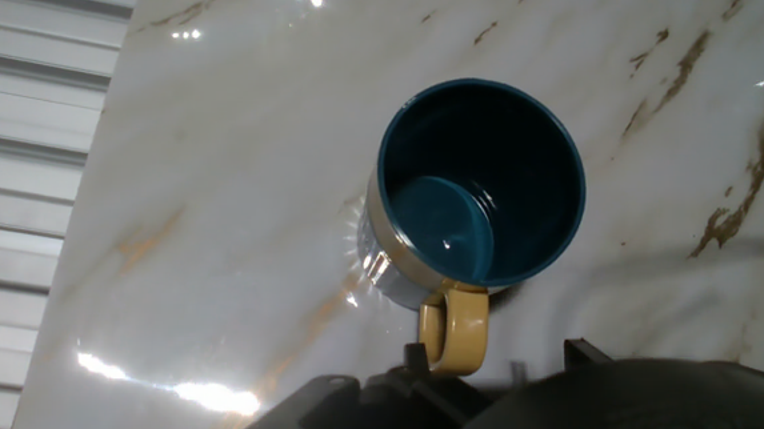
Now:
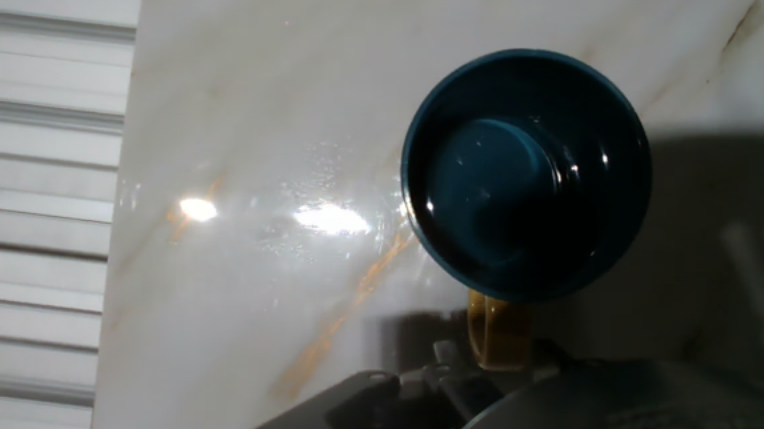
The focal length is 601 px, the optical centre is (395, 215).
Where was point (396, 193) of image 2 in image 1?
[349, 237]
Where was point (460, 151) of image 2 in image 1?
[408, 202]
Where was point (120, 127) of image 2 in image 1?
[83, 162]
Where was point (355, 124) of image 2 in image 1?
[313, 174]
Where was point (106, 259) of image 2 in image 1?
[48, 290]
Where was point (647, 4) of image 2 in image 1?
[561, 96]
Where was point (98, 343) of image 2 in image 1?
[24, 377]
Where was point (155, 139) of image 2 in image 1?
[118, 176]
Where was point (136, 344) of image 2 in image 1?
[68, 379]
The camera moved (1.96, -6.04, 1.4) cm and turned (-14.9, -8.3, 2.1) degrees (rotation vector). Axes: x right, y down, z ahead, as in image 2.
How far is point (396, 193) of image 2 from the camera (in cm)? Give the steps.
Match in image 1: (349, 237)
Lens distortion: small
Without the rotation = (349, 237) rotated by (14.9, 8.3, -2.1) degrees = (435, 78)
Shift in y = 78 - 193 = -115 px
Pixels from centre = 78 - 215 = -137 px
Depth = (focal length × move down - pixels from centre × move ahead) / shift = (601 × (-6.04) - (-137) × 1.4) / (-115) = (-3630.04 - (-191.8)) / (-115) = -3438.24 / (-115) = 29.9 cm
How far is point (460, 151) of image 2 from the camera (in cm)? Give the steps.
Match in image 1: (408, 202)
Lens distortion: small
Without the rotation = (408, 202) rotated by (14.9, 8.3, -2.1) degrees = (495, 37)
Shift in y = 37 - 151 = -114 px
Pixels from centre = 37 - 215 = -178 px
Depth = (focal length × move down - pixels from centre × move ahead) / shift = (601 × (-6.04) - (-178) × 1.4) / (-114) = (-3630.04 - (-249.2)) / (-114) = -3380.84 / (-114) = 29.7 cm
